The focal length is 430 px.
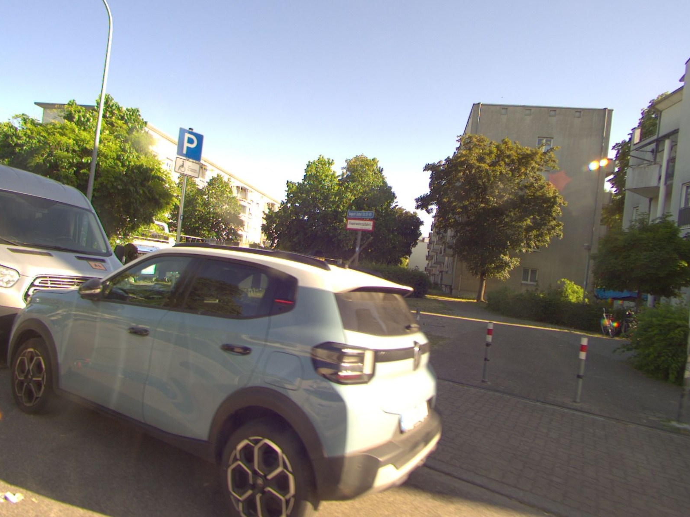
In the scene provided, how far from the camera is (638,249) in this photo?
1800 centimetres

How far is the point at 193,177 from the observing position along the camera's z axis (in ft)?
21.1

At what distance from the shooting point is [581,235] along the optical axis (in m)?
36.9

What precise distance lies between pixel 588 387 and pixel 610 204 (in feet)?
119

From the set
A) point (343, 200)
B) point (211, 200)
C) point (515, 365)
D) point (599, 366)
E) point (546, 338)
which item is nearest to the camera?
point (515, 365)

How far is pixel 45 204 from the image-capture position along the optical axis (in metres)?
5.84

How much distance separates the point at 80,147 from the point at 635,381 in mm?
16732

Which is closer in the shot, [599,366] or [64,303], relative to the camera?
[64,303]

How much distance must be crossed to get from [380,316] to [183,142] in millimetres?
4845

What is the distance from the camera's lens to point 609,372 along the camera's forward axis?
9041mm

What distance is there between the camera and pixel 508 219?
124 feet

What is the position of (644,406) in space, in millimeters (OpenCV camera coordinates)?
(4459, 2134, 6456)

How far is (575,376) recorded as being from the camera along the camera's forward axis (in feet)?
27.0

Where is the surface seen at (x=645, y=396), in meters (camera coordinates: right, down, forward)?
(4.93, 2.19, 7.12)

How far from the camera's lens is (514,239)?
106 feet

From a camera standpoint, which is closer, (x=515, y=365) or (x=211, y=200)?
(x=515, y=365)

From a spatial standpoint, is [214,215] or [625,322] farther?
[214,215]

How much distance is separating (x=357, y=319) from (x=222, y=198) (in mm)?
42330

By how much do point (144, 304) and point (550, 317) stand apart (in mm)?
20419

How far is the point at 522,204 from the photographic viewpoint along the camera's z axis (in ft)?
102

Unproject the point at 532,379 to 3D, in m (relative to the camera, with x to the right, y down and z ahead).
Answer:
(3.26, 2.04, 7.49)

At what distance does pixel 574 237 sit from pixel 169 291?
39.9 meters

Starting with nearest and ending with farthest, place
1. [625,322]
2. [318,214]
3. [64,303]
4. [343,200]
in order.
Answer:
[64,303]
[625,322]
[343,200]
[318,214]
